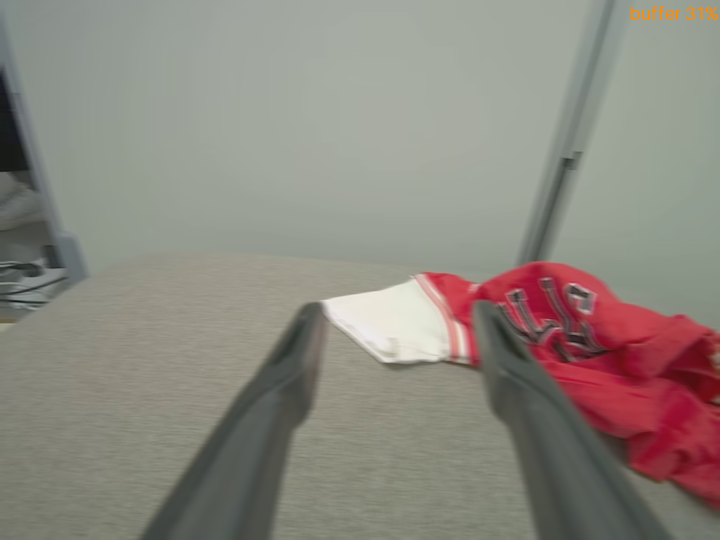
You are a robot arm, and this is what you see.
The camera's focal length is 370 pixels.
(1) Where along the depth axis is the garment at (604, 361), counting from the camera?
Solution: Roughly 229 millimetres.
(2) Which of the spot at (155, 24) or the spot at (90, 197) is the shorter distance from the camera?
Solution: The spot at (155, 24).
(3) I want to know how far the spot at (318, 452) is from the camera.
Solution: Roughly 223 millimetres.
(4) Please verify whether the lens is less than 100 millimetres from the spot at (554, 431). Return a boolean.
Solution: True
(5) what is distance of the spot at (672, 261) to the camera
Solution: Roughly 724 millimetres.
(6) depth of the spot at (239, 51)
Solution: Roughly 648 millimetres.
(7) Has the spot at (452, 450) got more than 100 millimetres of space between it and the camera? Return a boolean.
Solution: True
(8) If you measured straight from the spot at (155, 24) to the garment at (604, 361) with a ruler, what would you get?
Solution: Roughly 793 millimetres.
